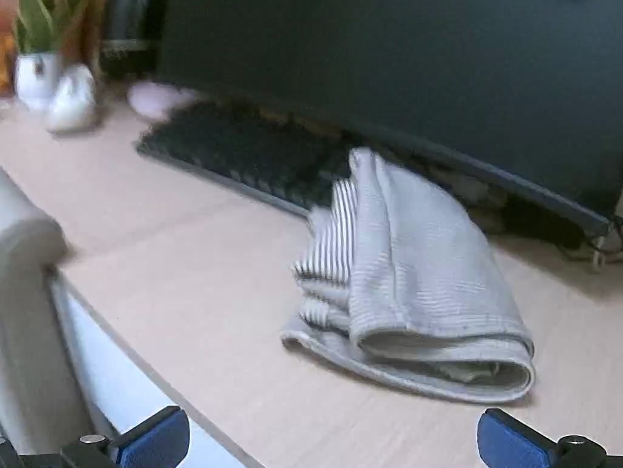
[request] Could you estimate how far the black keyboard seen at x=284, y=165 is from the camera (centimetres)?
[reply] 50.3 centimetres
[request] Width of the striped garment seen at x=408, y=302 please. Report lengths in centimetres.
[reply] 16.5 centimetres
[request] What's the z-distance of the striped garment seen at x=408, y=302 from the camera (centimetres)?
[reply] 28.5 centimetres
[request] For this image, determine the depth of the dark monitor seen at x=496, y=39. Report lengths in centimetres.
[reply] 36.1 centimetres
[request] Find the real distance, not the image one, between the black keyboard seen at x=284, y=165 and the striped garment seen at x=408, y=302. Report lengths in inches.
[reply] 11.3 inches
